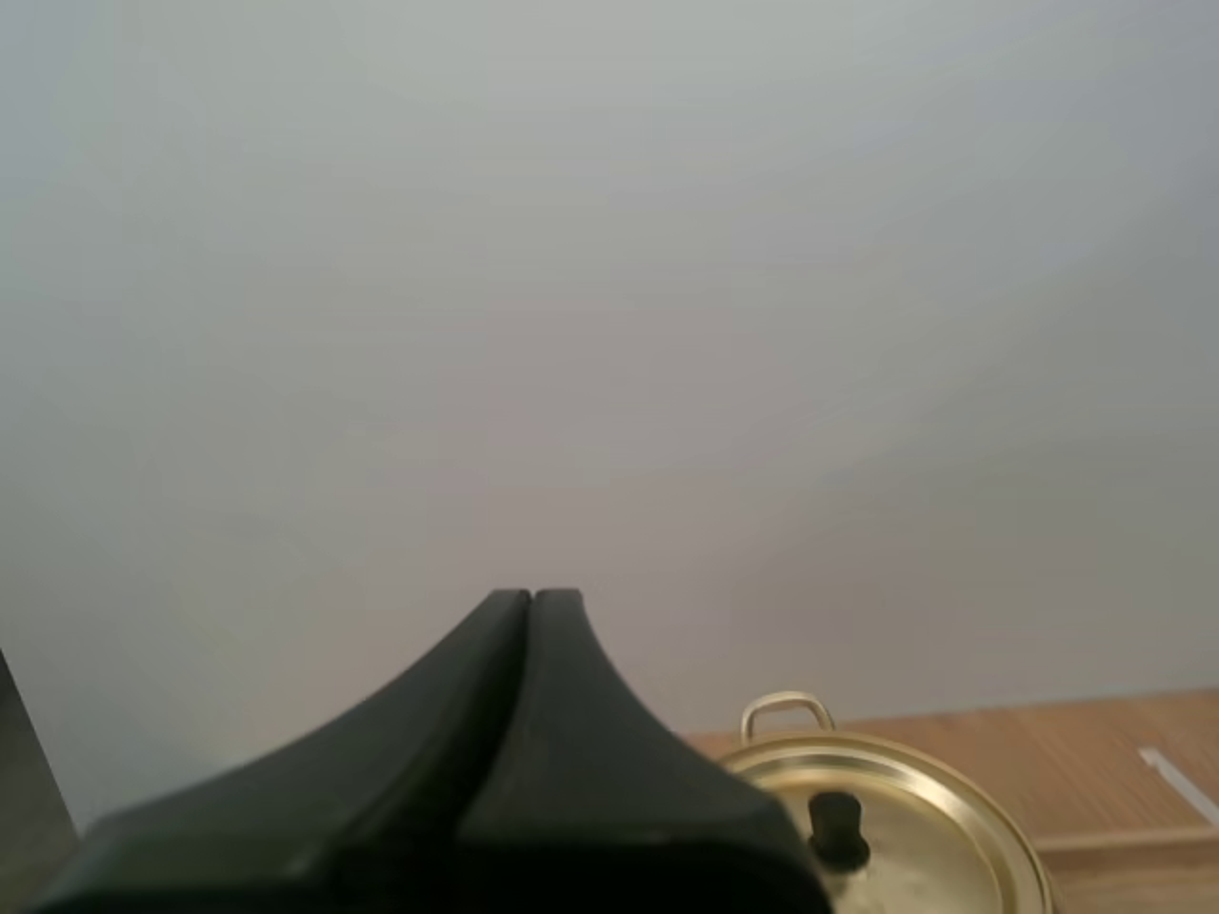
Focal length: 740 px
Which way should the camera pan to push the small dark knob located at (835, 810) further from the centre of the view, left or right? Left
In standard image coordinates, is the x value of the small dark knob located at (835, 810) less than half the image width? No
